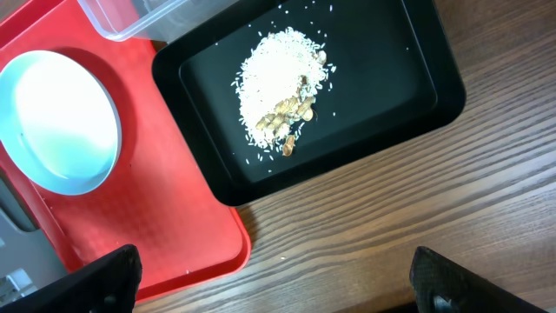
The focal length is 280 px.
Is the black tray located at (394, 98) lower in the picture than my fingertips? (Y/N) N.
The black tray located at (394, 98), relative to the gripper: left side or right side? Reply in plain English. In this image, the black tray located at (394, 98) sits on the gripper's right.
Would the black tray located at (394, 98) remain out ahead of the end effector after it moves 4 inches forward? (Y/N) Y
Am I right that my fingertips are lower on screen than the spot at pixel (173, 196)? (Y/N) Y.
